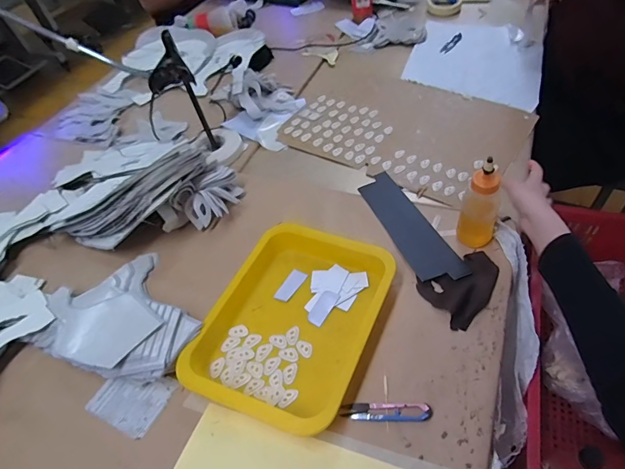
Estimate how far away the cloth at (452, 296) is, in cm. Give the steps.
Opposite edges: (433, 307), (488, 257)
Actual size: about 10.2 cm
Apparent size = sqrt((488 - 433)^2 + (307 - 257)^2) = 74 px
Focal length: about 390 px
Distance from the camera = focal length * actual size / apparent size = 390 * 10.2 / 74 = 53.8 cm
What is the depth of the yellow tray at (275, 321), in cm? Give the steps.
Opposite edges: (325, 232), (247, 415)
Actual size: about 25.8 cm
Apparent size = sqrt((325 - 247)^2 + (415 - 232)^2) = 199 px
Distance from the camera = focal length * actual size / apparent size = 390 * 25.8 / 199 = 50.6 cm
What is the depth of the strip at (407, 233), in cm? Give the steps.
Opposite edges: (369, 182), (455, 280)
Actual size: about 20.2 cm
Apparent size = sqrt((455 - 369)^2 + (280 - 182)^2) = 130 px
Distance from the camera = focal length * actual size / apparent size = 390 * 20.2 / 130 = 60.6 cm
